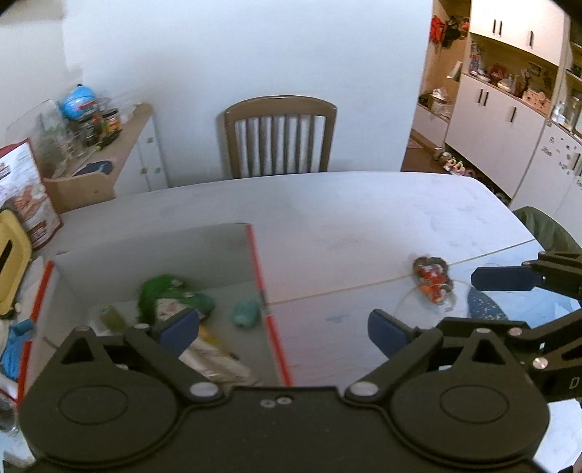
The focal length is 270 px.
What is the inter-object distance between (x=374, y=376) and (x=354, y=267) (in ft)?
1.11

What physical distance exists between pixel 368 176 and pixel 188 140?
2.658 ft

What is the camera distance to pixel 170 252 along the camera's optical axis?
297 millimetres

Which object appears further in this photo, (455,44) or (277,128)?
(455,44)

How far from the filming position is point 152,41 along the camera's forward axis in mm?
690

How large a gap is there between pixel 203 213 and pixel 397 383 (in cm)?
45.0

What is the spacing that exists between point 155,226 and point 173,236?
189mm

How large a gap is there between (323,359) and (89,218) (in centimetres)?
51.3

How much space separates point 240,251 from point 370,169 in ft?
4.10

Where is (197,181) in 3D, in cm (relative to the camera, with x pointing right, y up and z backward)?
(-40.7, 30.7, -118.6)

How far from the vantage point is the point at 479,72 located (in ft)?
5.28

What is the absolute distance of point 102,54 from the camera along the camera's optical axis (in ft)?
2.12

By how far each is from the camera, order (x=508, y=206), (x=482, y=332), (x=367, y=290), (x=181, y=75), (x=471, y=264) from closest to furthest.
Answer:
(x=482, y=332), (x=367, y=290), (x=471, y=264), (x=181, y=75), (x=508, y=206)

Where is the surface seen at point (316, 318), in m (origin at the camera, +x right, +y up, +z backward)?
(0.038, -0.088, -0.334)

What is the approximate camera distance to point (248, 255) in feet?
1.06

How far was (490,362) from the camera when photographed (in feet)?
0.21

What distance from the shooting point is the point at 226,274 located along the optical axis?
1.118 feet

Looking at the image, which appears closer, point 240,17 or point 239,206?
point 239,206

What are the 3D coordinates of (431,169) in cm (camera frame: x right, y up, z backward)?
(132.3, 71.4, -214.5)

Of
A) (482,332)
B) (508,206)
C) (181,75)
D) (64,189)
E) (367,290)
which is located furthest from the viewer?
(508,206)

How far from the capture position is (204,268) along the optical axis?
0.33 meters

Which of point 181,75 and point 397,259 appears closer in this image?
point 397,259

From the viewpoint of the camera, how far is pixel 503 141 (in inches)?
60.19
